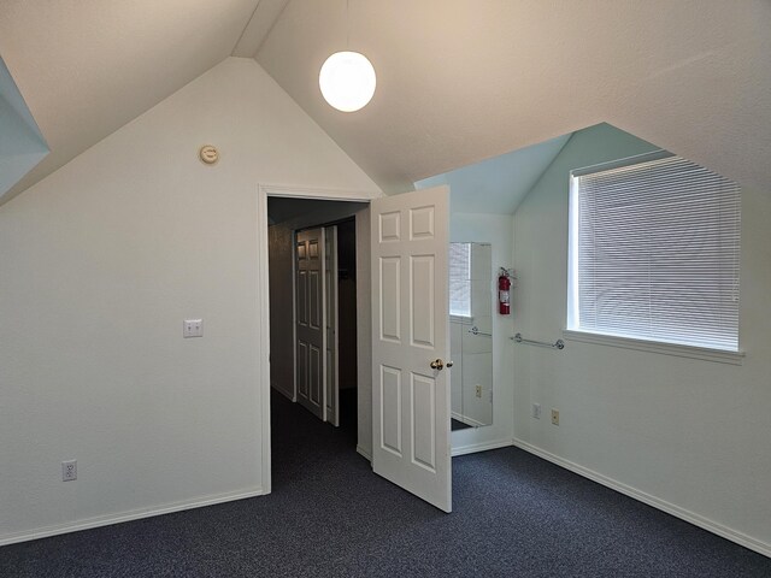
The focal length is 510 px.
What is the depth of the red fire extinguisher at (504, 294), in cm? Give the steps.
Endpoints: (504, 267), (504, 315)
True span ≈ 38.3 cm
Span in pixels = 315 - 267 = 48 px
Distance from the camera = focal length · true span / span in pixels = 510 · 38.3 / 48 = 406.9 cm
